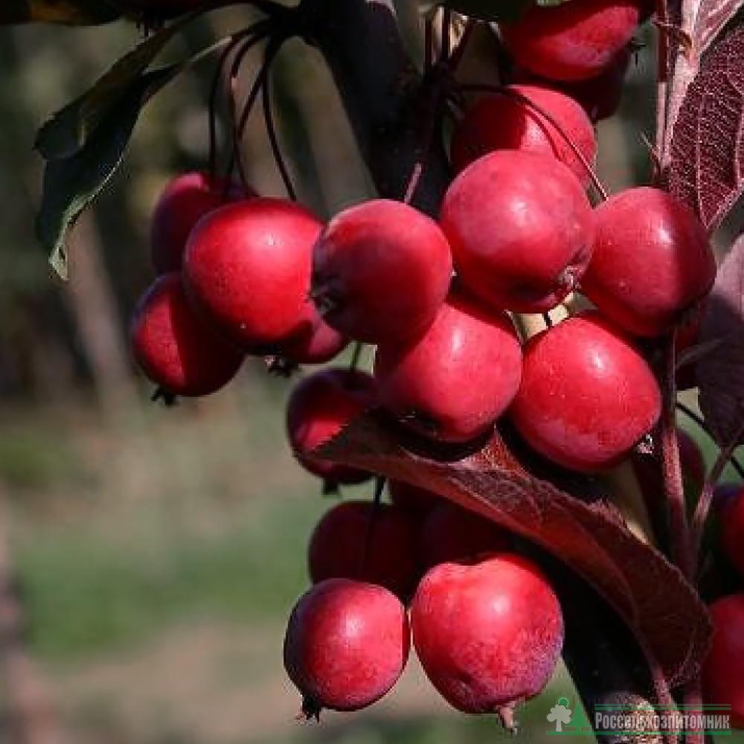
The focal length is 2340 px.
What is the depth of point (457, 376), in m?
0.414
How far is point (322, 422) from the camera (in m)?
0.501
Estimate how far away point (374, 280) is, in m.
0.408
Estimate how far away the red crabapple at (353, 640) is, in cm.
45.0
